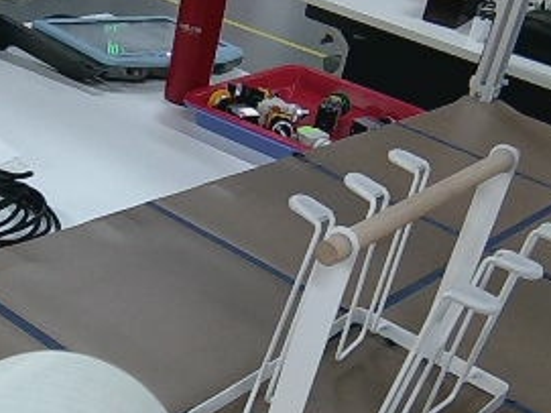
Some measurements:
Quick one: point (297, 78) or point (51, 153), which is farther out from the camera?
point (297, 78)
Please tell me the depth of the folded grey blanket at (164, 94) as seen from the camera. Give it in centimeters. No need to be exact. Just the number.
Not found
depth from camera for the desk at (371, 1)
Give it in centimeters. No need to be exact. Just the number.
222
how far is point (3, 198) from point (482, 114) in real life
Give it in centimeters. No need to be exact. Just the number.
71
